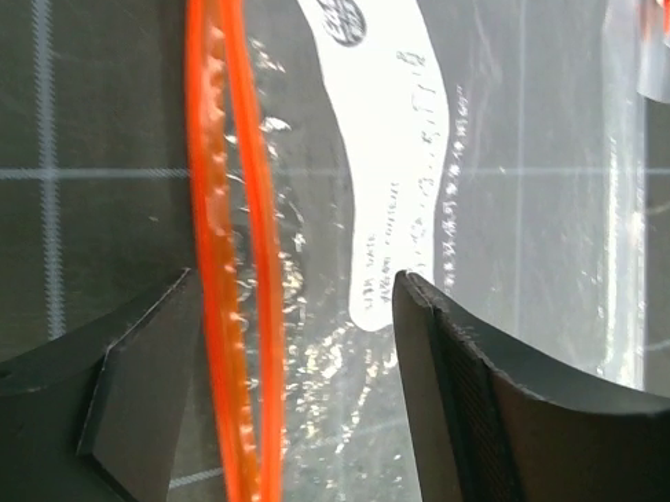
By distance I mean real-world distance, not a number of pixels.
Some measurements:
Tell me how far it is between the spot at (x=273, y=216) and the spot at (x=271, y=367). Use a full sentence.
The Euclidean distance from the spot at (x=273, y=216) to the spot at (x=271, y=367) measures 0.054 m.
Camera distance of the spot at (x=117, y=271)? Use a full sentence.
The distance between the lens and the spot at (x=117, y=271) is 0.171 m.
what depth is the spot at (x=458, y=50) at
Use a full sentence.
The camera is separated from the spot at (x=458, y=50) by 0.237 m.
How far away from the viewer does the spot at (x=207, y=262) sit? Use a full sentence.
The z-distance from the camera to the spot at (x=207, y=262) is 0.185 m.
